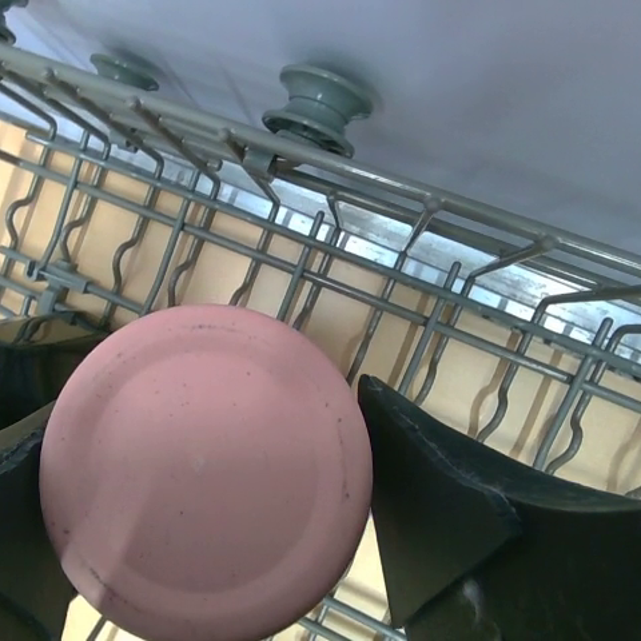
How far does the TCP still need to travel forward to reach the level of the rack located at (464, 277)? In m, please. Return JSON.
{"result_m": 0.071}
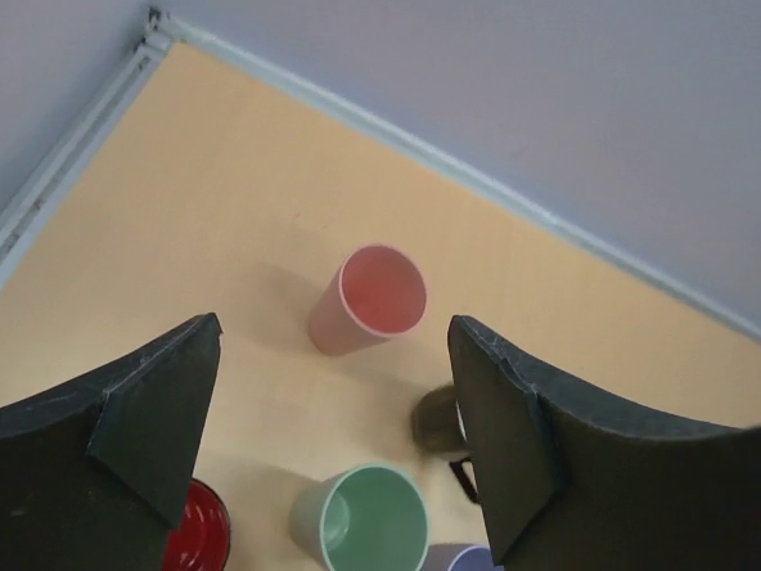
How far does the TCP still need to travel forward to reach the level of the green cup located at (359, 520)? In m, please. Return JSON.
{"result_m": 0.024}
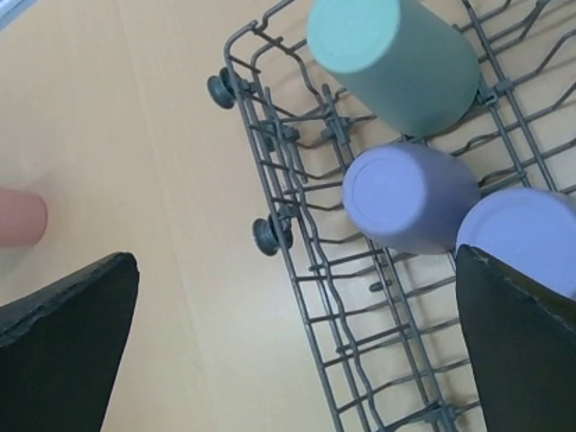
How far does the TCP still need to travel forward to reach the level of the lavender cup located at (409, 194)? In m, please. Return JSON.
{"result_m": 0.115}
